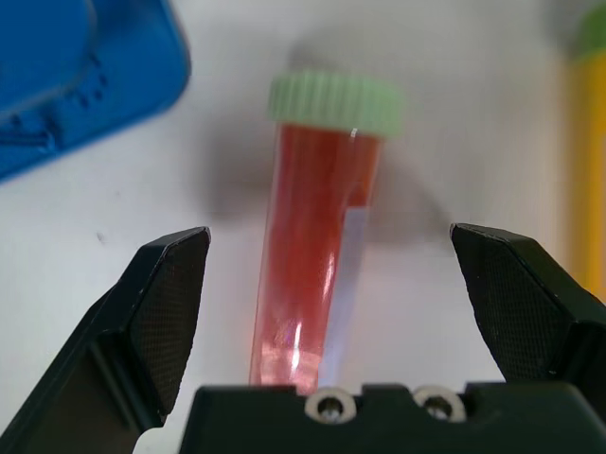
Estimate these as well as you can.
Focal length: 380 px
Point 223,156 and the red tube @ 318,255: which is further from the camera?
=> point 223,156
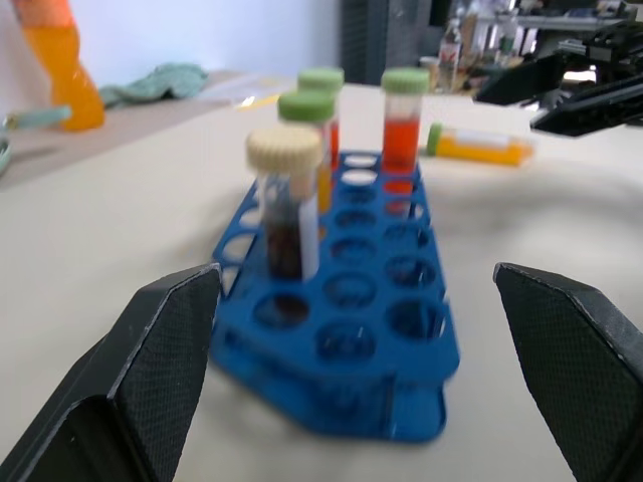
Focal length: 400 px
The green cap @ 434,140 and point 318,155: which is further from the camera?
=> the green cap @ 434,140
